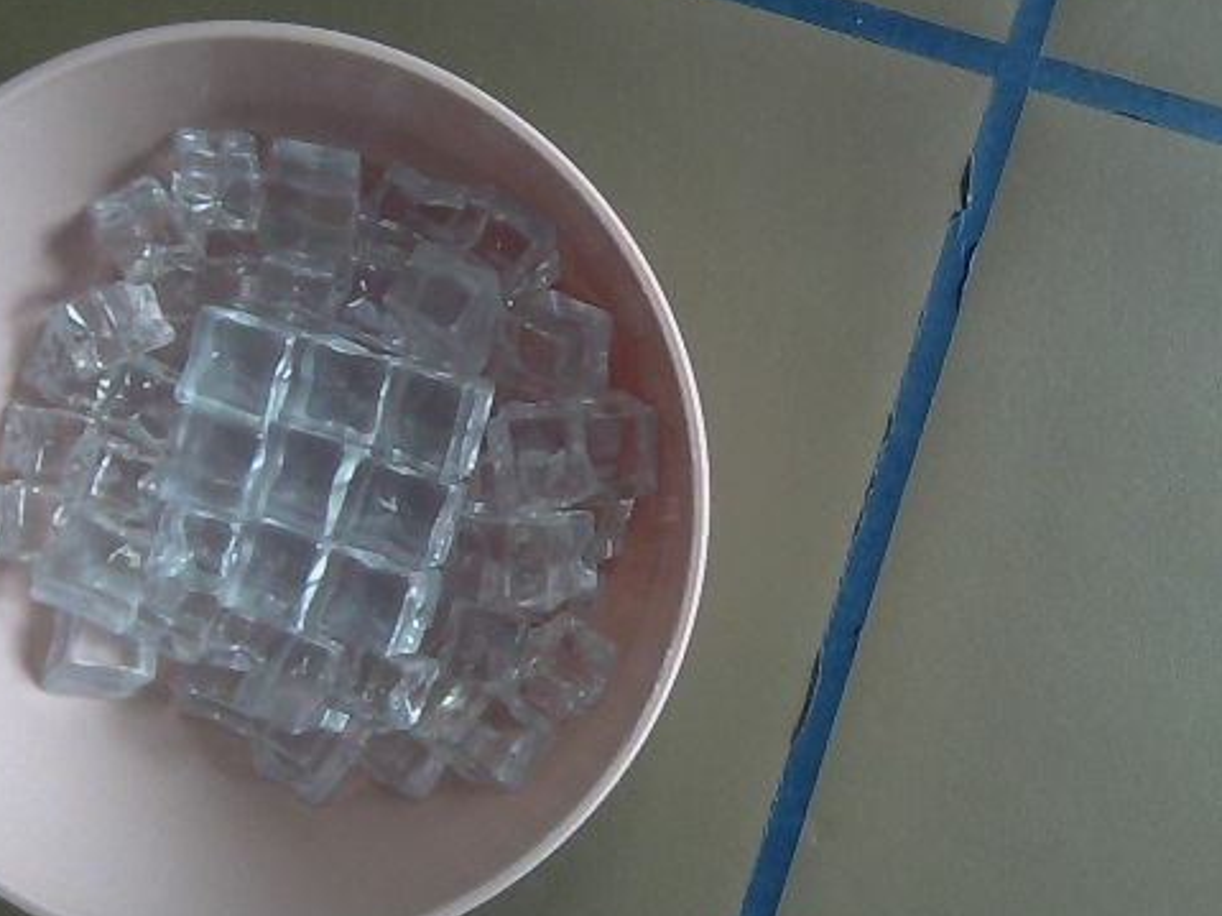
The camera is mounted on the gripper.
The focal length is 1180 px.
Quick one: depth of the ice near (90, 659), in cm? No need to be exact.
About 30 cm.
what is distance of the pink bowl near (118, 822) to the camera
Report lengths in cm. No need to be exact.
Looks like 29 cm.
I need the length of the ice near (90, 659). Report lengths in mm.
It comes to about 26 mm.
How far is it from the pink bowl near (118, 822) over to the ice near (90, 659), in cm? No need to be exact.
Estimated: 4 cm.
